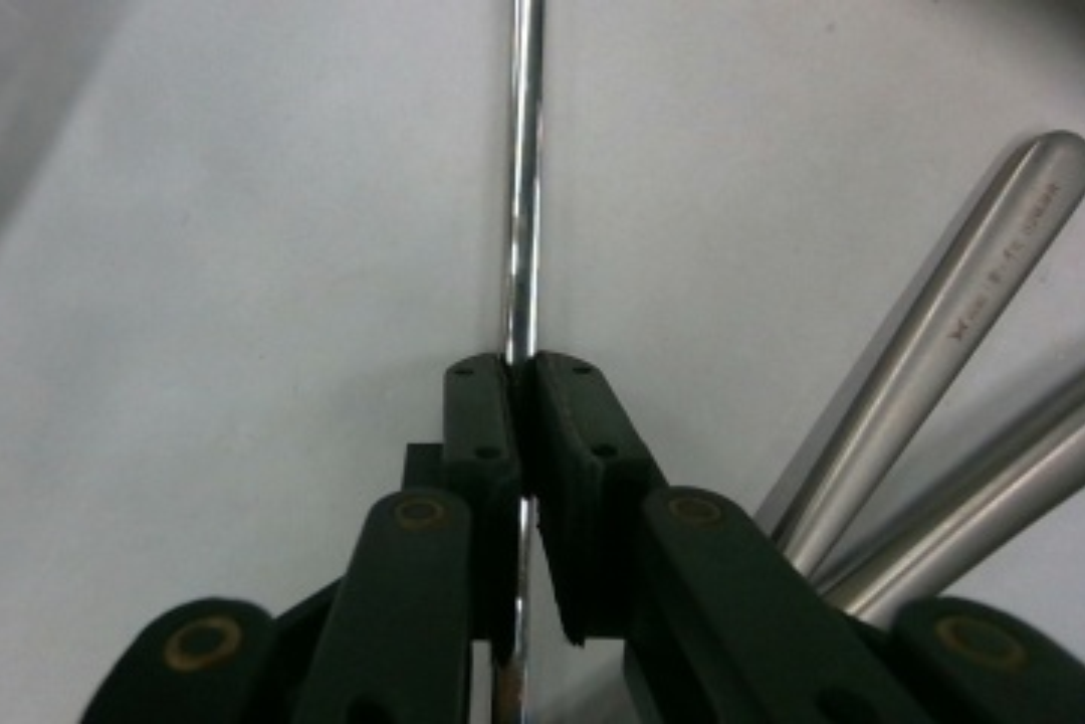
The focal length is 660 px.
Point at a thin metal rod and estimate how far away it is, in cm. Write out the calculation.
Position in the image: (1038, 188)
Opposite edges: (901, 327), (960, 368)
Apparent size = √((960 − 901)² + (368 − 327)²) = 72 px
Real size ≈ 1.2 cm
Distance from the camera = focal length × real size ÷ apparent size = 660 × 1.2 ÷ 72 = 11.0 cm
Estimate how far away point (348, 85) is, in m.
0.10
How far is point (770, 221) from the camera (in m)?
0.11
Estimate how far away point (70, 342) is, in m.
0.10
